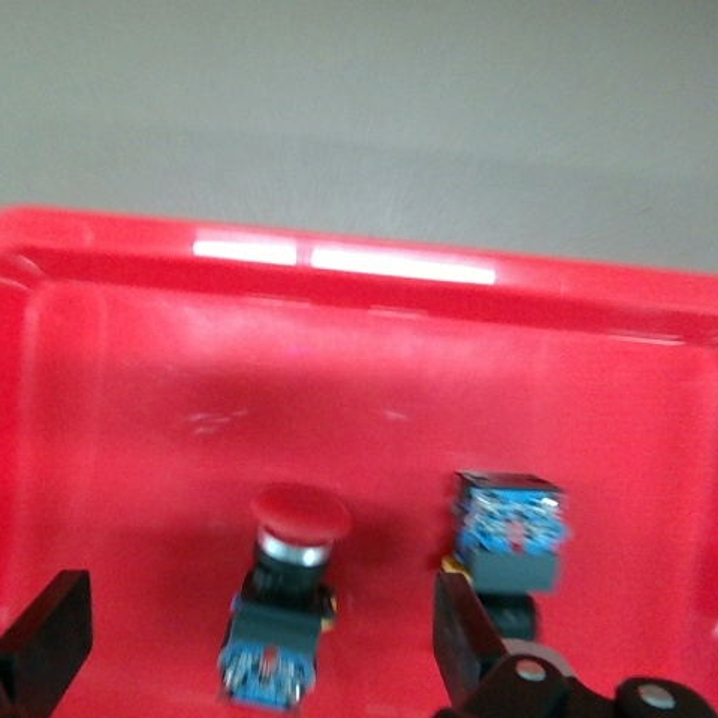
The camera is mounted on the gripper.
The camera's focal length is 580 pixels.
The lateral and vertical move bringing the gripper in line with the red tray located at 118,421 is 6.4 centimetres left and 3.3 centimetres up.
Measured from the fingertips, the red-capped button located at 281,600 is 5.5 centimetres away.
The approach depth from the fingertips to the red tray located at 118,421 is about 7.4 centimetres.
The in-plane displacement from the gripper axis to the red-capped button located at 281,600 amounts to 0.3 centimetres right and 2.9 centimetres down.
